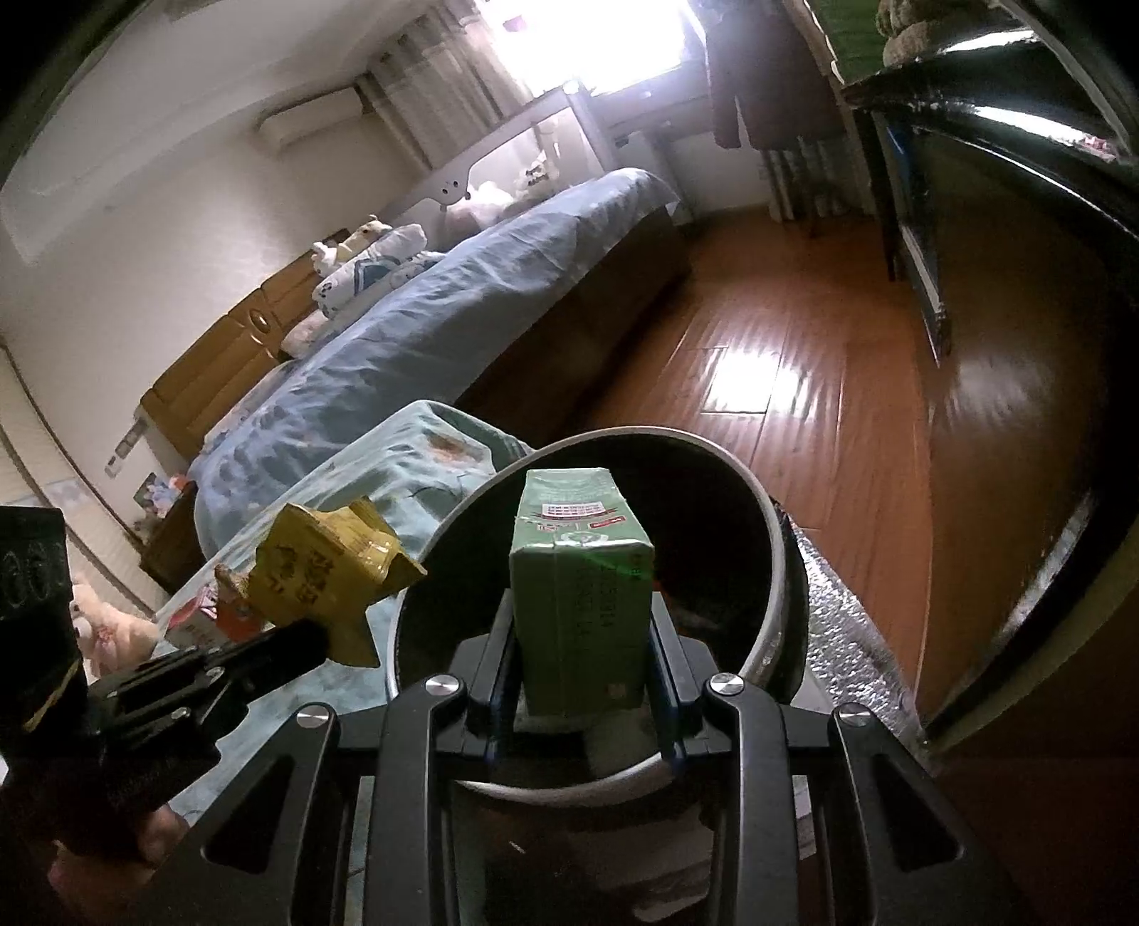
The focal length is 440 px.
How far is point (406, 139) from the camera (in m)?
2.210
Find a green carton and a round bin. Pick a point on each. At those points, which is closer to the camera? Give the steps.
Green carton: pixel (579, 551), depth ≈ 9.3 cm
Round bin: pixel (702, 570), depth ≈ 24.3 cm
Compare the depths: 9.3 < 24.3
Closer to the camera: green carton
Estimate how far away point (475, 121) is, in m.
1.962
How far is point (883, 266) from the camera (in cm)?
107.7
